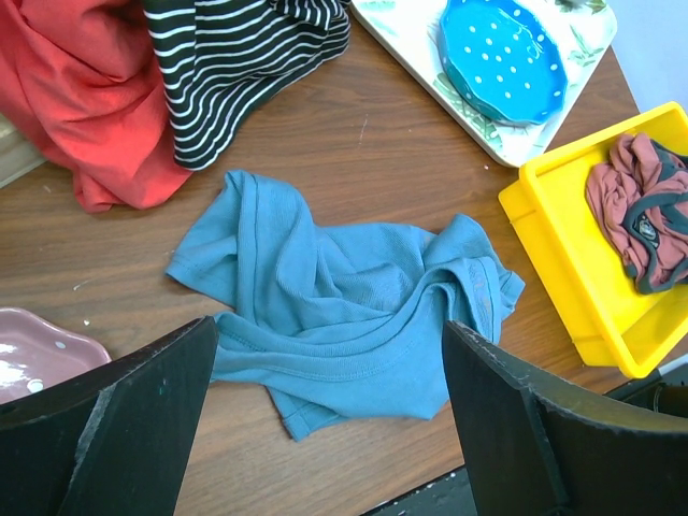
Prompt: Is more or less of the pink plate @ (41, 355) found on the photo's right half than on its left half?
Response: Less

Prompt: If the camera swivels sideways, in which direction, right or left, does the pink plate @ (41, 355) get centred before it is lost?
Response: Left

